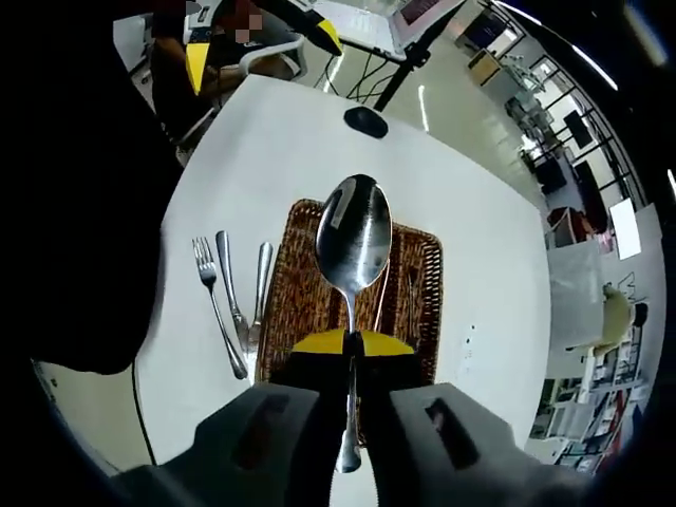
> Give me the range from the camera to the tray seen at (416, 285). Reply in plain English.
The tray seen at (416, 285) appears at a camera distance of 37.0cm.
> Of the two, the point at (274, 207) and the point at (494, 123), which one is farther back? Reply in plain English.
In terms of distance to the camera, between the point at (274, 207) and the point at (494, 123) the larger belongs to the point at (494, 123).
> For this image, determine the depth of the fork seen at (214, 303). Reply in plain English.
The camera is separated from the fork seen at (214, 303) by 25.7cm.
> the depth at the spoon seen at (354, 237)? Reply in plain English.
The spoon seen at (354, 237) sits 12.6cm from the camera.
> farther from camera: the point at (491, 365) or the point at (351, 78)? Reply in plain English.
In terms of distance to the camera, between the point at (491, 365) and the point at (351, 78) the larger belongs to the point at (351, 78).
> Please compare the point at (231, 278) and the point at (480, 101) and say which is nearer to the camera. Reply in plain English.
Of the point at (480, 101) and the point at (231, 278), the one nearer the lens is the point at (231, 278).
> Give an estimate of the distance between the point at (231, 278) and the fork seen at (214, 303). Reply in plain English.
The segment joining the point at (231, 278) and the fork seen at (214, 303) has a length of 4.5cm.
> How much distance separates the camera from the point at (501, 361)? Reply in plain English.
From where the picture was taken, the point at (501, 361) is about 41.3cm away.
